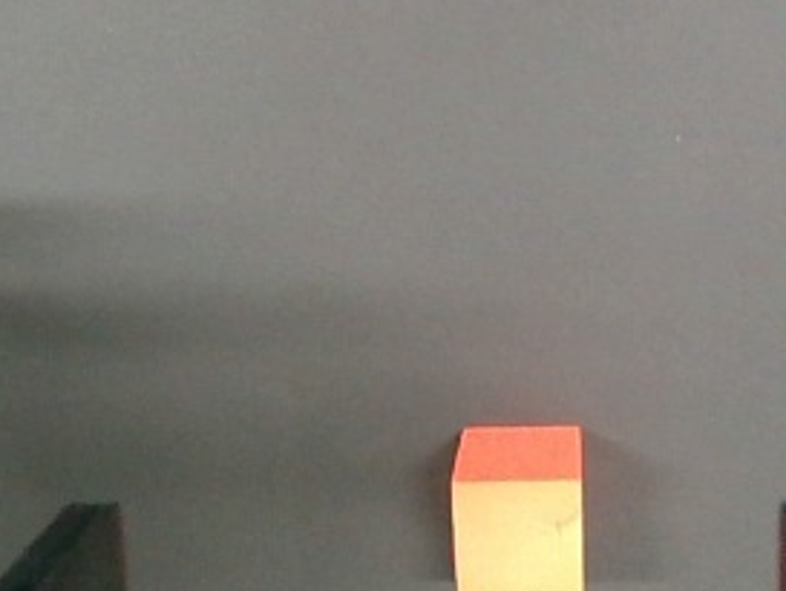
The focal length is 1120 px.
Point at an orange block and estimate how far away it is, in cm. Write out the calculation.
Position in the image: (516, 511)
Endpoints: (450, 516), (585, 516)
Size in pixels = 585 - 450 = 135 px
True size ~ 6.3 cm
Depth = focal length * true size / size in pixels = 1120 * 6.3 / 135 = 52.3 cm
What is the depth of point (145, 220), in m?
0.563
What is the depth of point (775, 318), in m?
0.553
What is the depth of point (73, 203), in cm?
56.3
